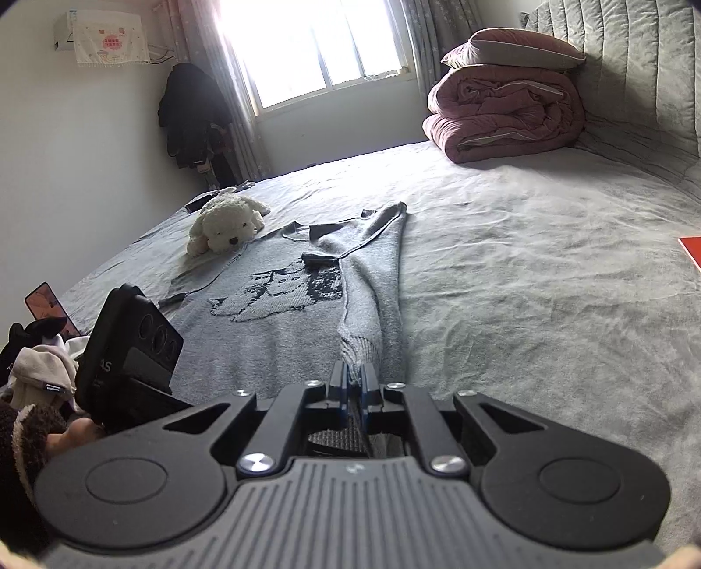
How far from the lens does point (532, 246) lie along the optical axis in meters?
0.38

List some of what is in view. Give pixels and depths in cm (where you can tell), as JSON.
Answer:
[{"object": "grey sheet", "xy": [525, 306], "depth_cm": 28.9}, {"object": "white plush dog", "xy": [225, 228], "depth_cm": 68.6}, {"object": "phone", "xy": [44, 301]}, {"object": "grey knit sweater", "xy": [285, 332], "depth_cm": 34.9}, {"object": "folded pink quilt", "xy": [503, 114], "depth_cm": 83.2}]

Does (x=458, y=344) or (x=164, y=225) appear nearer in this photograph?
(x=458, y=344)

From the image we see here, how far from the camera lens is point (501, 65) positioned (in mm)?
767

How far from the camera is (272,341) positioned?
34.9cm

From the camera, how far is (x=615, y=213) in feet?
1.25

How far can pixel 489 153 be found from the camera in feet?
2.87

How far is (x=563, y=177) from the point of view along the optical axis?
0.57 meters

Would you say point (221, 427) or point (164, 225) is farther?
point (164, 225)

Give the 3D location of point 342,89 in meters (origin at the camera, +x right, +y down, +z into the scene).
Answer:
(-0.085, -1.641, 2.307)

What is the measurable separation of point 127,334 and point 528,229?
48.8cm

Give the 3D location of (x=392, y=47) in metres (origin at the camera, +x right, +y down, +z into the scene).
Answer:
(0.329, -2.027, 2.145)

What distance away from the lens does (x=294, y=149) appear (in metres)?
2.60

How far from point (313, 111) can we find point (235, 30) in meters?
1.19

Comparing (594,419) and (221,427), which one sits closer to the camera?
(221,427)

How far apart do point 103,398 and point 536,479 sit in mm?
204

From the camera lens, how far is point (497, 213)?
499 millimetres

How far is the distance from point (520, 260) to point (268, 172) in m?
2.69
